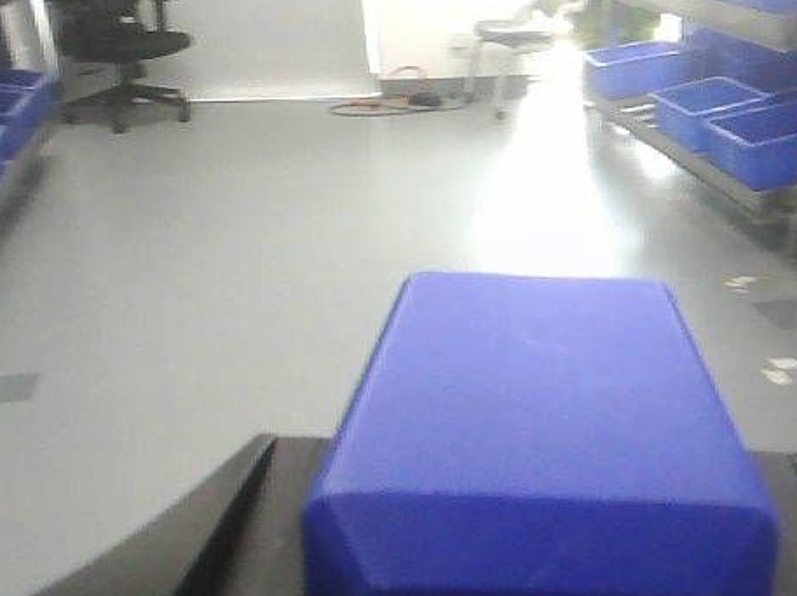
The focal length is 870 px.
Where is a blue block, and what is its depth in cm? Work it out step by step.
Position in the image: (539, 521)
Opposite edges: (304, 523), (775, 523)
Apparent size = 775 − 304 = 471 px
Real size ≈ 4.3 cm
Depth = focal length × real size / apparent size = 870 × 4.3 / 471 = 7.9 cm
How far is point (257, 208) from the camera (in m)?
3.240
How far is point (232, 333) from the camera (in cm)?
231.0
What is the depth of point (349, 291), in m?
2.525
